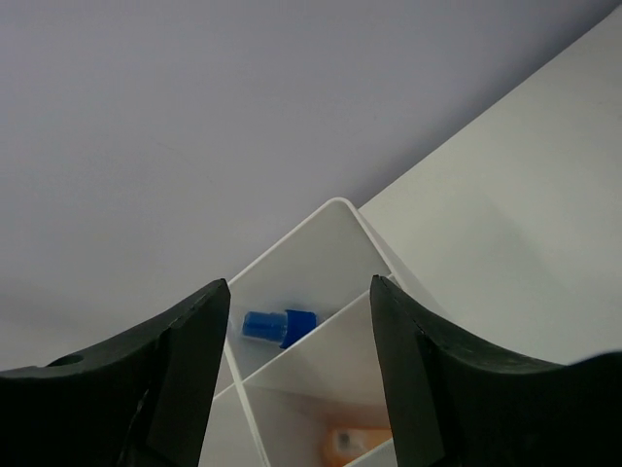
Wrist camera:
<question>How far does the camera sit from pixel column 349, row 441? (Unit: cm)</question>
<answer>Approx. 21.0cm.</answer>
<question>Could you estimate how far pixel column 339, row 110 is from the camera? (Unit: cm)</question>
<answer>Approx. 38.2cm.</answer>
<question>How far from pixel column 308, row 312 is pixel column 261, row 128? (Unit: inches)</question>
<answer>Approx. 8.9in.</answer>
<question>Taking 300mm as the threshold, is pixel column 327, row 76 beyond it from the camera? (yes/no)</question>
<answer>Yes.</answer>
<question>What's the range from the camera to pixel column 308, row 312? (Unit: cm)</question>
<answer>Approx. 21.9cm.</answer>
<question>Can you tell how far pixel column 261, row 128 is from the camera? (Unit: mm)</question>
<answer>Approx. 380mm.</answer>
